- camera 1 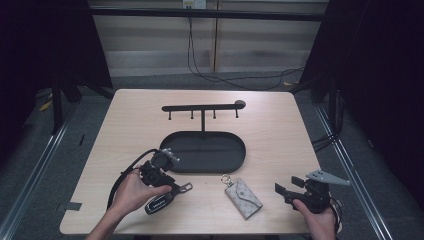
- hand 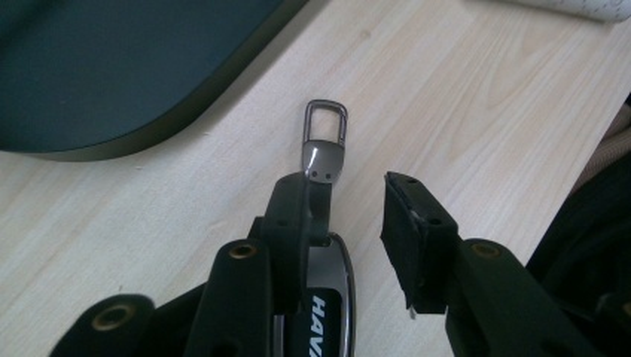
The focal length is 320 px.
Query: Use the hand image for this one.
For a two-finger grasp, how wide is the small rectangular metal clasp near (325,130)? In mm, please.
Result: 20 millimeters
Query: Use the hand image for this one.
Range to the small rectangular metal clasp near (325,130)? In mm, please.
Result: 165 millimeters
